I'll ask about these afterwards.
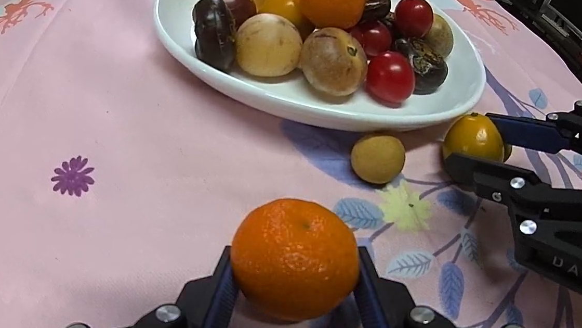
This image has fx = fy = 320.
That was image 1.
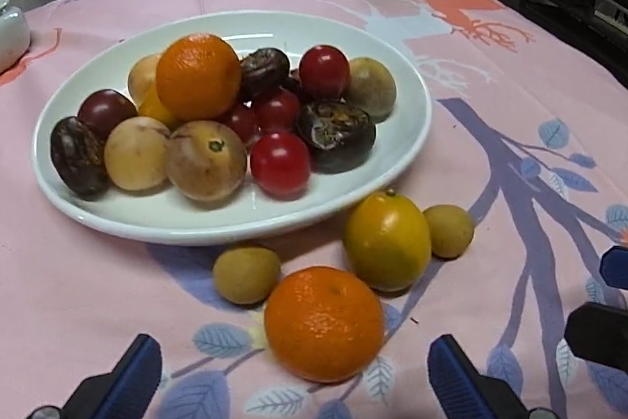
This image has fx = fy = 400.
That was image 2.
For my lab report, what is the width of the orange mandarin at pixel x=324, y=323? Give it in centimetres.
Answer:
4.4
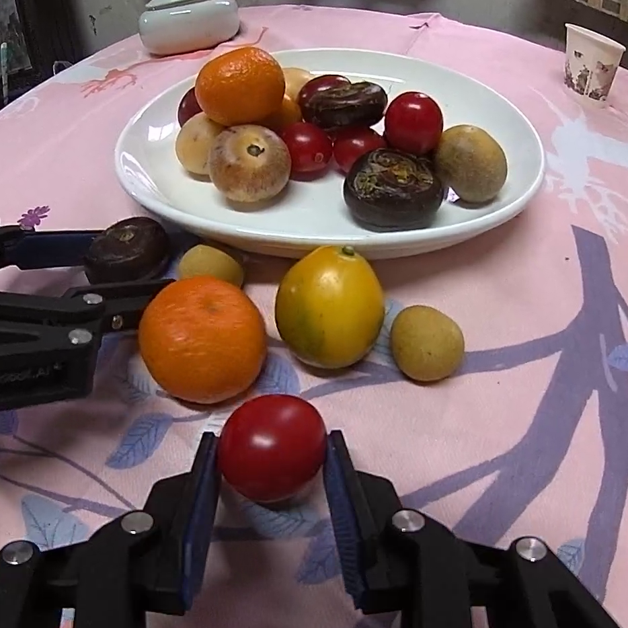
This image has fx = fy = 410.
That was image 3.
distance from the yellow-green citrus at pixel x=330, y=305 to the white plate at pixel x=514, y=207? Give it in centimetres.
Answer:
9.8
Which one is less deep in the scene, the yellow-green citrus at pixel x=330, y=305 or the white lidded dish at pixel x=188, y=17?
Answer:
yellow-green citrus
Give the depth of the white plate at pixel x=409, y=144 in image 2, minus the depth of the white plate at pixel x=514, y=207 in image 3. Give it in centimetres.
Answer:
5.0
